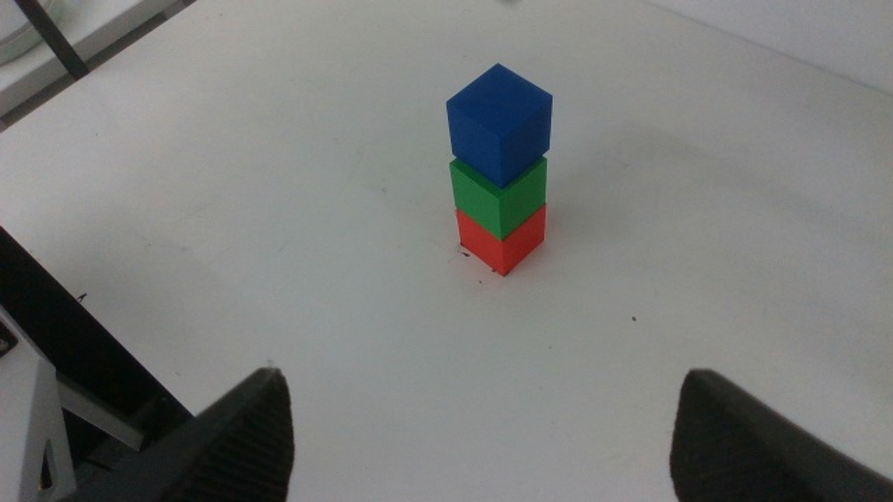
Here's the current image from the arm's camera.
Q: Along the approach axis, how far is the tower at pixel (498, 166) ahead of the jaws in cm? Round it. Digits only.
A: 30
Q: Are you pointing at the tower at pixel (498, 166) closely enough that the miss is under 2 centimetres? (Y/N)
A: N.
